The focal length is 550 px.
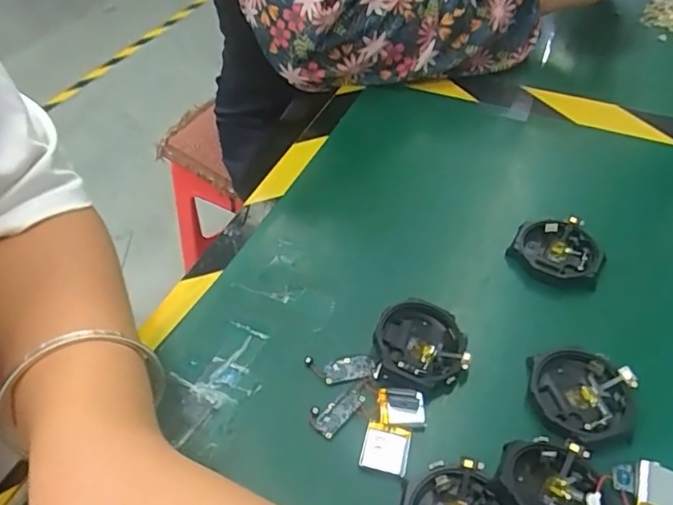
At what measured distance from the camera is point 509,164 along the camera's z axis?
0.440m

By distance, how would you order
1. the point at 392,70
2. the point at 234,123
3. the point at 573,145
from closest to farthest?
the point at 573,145
the point at 392,70
the point at 234,123

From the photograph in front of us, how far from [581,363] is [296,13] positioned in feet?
1.085

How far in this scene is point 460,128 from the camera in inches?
17.94

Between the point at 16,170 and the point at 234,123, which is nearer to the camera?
the point at 16,170

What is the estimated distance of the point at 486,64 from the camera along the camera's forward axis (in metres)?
0.491

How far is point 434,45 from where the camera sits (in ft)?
1.513

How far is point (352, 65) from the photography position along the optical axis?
1.539 feet

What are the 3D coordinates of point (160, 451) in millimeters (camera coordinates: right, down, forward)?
(-56, 64, 176)

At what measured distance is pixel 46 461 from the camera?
16.9cm

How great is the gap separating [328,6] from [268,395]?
29.8 centimetres

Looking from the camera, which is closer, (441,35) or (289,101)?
(441,35)

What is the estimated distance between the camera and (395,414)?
27.5 cm

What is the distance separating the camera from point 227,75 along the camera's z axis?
696mm

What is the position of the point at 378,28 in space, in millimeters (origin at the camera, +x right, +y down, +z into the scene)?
(34, -184, 453)

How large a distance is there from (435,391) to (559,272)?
0.116m

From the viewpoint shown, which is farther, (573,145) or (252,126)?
(252,126)

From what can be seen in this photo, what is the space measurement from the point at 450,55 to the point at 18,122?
1.105ft

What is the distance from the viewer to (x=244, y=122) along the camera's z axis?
2.343 ft

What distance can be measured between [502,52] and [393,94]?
4.05 inches

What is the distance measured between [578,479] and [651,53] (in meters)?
0.452

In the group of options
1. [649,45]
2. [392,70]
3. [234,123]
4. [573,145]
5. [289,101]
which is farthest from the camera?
[234,123]

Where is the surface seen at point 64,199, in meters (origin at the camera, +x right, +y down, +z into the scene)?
(-0.142, -0.028, 0.287)
